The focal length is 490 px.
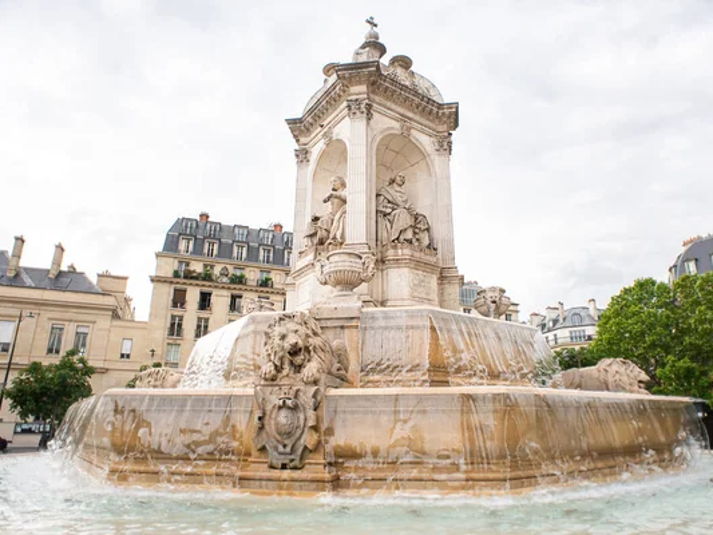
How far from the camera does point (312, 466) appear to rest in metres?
6.29

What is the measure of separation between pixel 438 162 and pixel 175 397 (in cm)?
1179

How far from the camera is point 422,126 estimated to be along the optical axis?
16.0 meters

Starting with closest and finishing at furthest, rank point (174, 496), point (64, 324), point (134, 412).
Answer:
1. point (174, 496)
2. point (134, 412)
3. point (64, 324)

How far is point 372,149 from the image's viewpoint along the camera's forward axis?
47.7 ft

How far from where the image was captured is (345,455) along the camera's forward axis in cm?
641

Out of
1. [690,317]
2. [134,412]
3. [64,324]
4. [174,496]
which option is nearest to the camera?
[174,496]

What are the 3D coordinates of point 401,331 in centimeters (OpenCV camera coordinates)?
(88, 122, 936)

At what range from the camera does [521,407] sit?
644 cm

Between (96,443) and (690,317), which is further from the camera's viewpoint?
(690,317)

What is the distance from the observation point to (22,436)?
37.0 metres

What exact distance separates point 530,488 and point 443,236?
32.1ft

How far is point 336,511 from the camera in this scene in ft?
17.1

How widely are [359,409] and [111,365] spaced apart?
1781 inches

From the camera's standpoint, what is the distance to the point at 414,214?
14.6m

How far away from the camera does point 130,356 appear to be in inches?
1823

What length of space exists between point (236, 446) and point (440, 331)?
440 centimetres

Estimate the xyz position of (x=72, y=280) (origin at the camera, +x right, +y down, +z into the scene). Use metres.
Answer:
(-27.74, 1.23, 48.29)

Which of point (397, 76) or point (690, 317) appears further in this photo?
point (690, 317)

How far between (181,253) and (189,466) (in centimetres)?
5039

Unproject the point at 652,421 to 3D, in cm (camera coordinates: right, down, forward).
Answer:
(521, 272, 852)

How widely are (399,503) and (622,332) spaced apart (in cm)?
3290

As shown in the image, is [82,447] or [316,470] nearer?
[316,470]
